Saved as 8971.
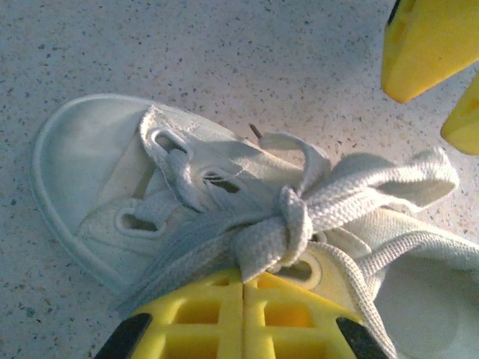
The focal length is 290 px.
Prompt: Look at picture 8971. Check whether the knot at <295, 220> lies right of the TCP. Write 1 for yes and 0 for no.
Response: 1

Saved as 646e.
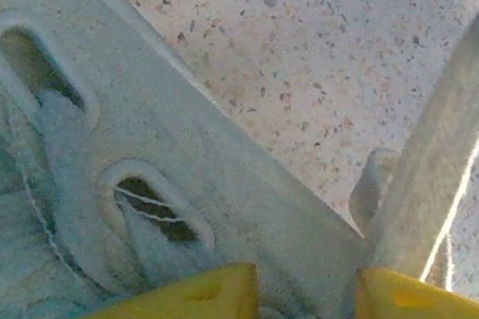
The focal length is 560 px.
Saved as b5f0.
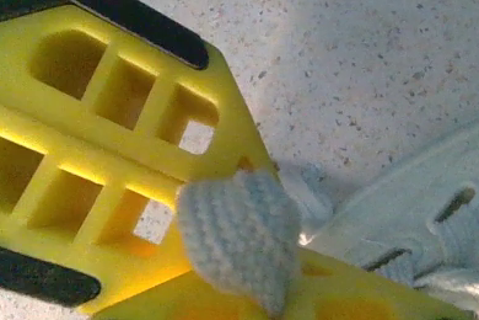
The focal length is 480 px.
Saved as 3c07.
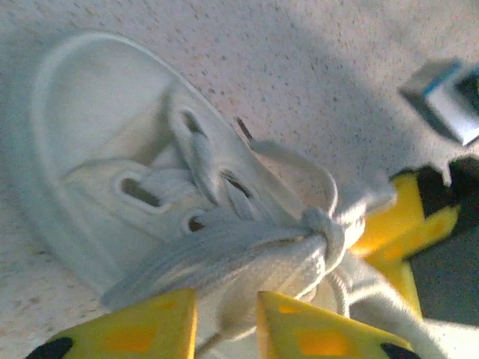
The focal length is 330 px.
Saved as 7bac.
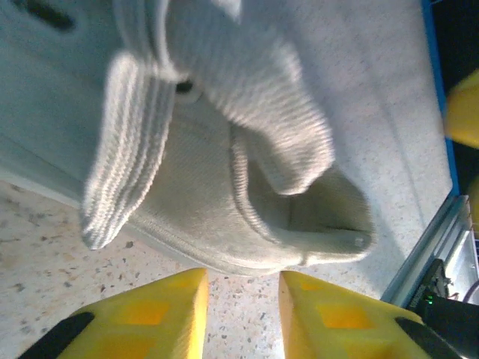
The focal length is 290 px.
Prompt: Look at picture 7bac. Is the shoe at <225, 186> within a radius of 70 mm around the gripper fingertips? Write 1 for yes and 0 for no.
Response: 1

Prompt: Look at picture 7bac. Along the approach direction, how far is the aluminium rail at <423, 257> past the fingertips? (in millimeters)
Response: ~255 mm

